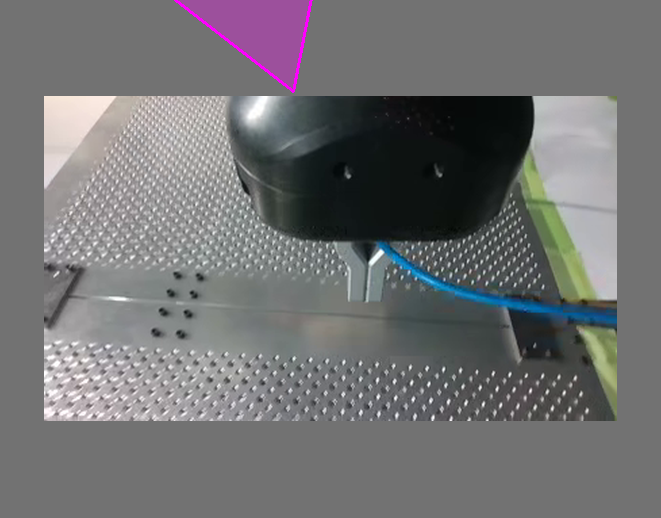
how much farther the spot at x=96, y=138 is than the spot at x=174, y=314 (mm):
229
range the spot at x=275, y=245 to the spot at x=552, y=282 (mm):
403
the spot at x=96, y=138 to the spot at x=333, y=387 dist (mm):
636
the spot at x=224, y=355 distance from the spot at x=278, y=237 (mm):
203
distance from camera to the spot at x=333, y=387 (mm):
474
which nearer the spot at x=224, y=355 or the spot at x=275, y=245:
spot at x=224, y=355
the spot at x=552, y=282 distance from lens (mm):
590
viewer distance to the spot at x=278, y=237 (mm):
618
